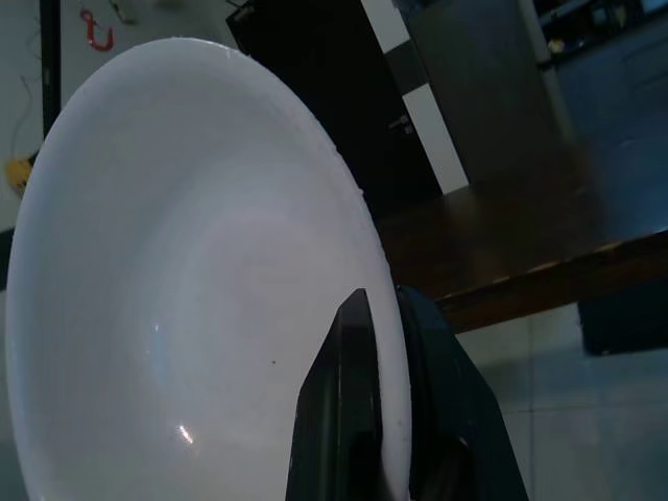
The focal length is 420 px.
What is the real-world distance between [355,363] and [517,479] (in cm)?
2.9

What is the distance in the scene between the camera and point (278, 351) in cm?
12.5

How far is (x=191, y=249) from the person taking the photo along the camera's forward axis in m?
0.143

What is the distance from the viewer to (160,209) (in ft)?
0.468

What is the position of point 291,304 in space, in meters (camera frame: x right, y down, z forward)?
(-0.012, 0.016, 0.121)

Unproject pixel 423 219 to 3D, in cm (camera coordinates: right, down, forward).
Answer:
(19.8, -6.1, 93.0)

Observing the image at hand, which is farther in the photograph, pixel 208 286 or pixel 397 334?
pixel 208 286

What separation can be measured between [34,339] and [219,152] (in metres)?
0.092

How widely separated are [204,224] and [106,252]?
3.8cm

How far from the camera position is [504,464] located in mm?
62

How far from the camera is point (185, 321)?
0.478ft

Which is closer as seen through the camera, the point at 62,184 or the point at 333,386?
the point at 333,386

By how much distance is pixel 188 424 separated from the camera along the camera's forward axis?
139mm

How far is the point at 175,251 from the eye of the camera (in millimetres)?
146

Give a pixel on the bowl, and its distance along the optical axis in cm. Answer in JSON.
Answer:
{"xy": [179, 291], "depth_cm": 14.7}

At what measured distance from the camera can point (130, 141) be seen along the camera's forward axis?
0.126 m

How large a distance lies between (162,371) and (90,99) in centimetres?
8.9

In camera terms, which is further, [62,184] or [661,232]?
[661,232]
